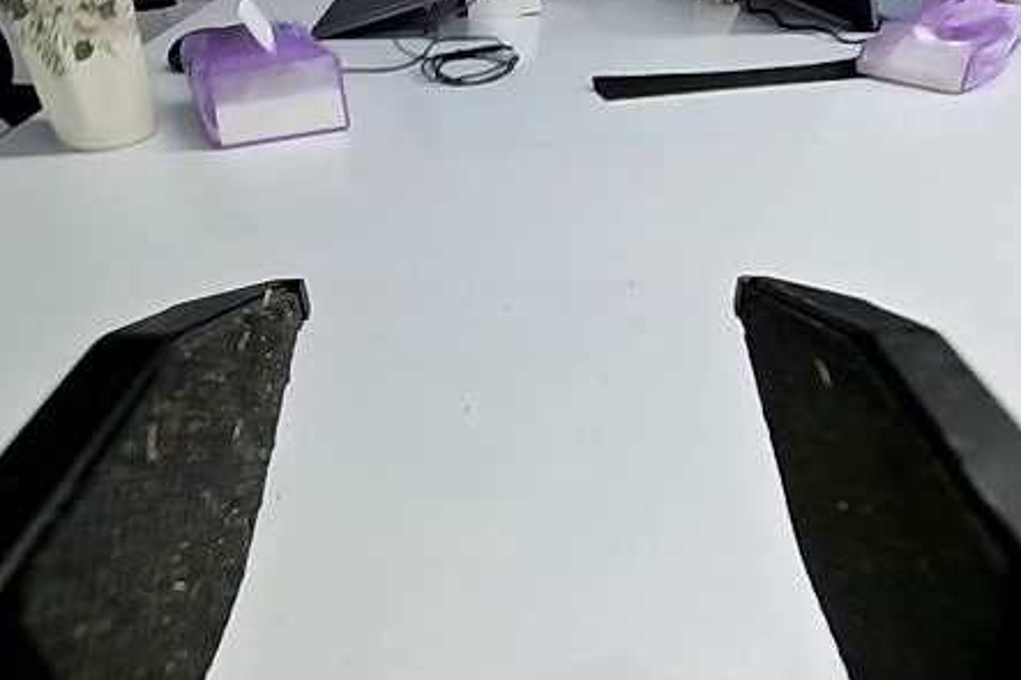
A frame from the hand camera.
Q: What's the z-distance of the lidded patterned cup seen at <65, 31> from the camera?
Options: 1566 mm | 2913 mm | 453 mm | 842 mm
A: 453 mm
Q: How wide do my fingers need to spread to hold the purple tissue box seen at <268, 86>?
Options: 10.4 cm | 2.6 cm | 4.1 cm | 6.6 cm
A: 10.4 cm
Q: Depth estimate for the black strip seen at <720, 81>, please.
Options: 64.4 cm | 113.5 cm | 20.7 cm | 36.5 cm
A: 64.4 cm
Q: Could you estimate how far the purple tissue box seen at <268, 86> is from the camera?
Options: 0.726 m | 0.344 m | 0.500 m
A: 0.500 m
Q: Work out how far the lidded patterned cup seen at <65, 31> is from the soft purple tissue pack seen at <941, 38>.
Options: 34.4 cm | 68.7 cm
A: 68.7 cm
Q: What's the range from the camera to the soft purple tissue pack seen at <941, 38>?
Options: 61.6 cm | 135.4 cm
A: 61.6 cm
